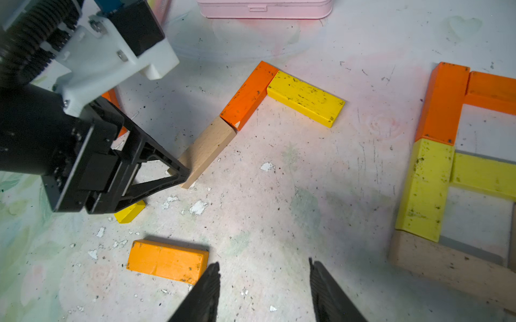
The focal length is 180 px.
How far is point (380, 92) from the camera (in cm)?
21.6
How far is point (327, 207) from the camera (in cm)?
19.4
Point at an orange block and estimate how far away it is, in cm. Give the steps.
Pixel: (240, 108)
Opposite edges: (229, 123), (272, 66)
Span in pixels = √((272 − 229)² + (123 − 66)²) = 71 px
Physical span ≈ 9.0 cm
Depth = focal length × physical span / span in pixels = 180 × 9.0 / 71 = 22.8 cm
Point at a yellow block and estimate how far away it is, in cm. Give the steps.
Pixel: (310, 101)
Opposite edges: (271, 81), (338, 115)
Span in pixels = √((338 − 271)² + (115 − 81)²) = 75 px
Physical span ≈ 8.9 cm
Depth = focal length × physical span / span in pixels = 180 × 8.9 / 75 = 21.4 cm
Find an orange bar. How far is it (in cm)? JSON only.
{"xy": [439, 119], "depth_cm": 18.4}
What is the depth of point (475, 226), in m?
0.169
